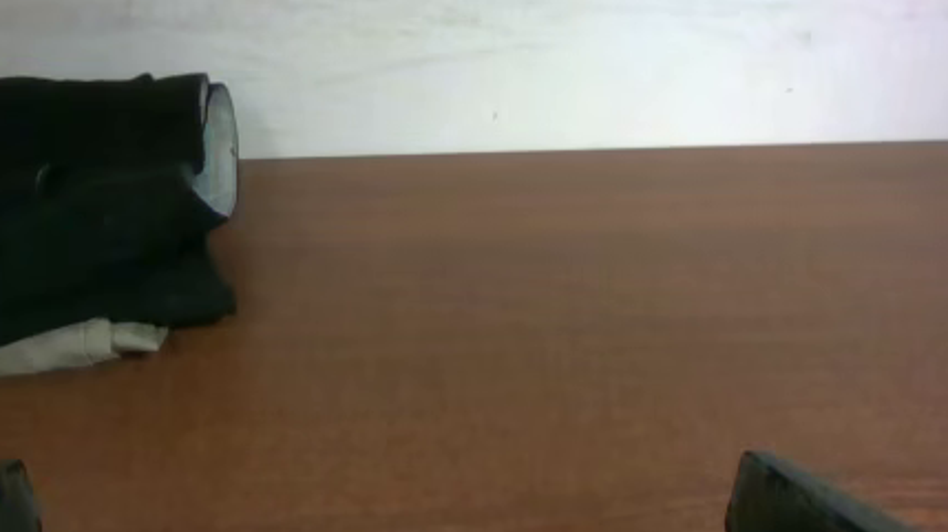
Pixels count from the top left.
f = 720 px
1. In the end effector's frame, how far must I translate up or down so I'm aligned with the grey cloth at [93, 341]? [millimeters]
136 millimeters down
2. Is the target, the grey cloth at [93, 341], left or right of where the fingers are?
Left
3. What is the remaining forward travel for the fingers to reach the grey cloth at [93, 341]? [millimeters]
235 millimeters
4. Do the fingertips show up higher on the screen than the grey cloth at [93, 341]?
No
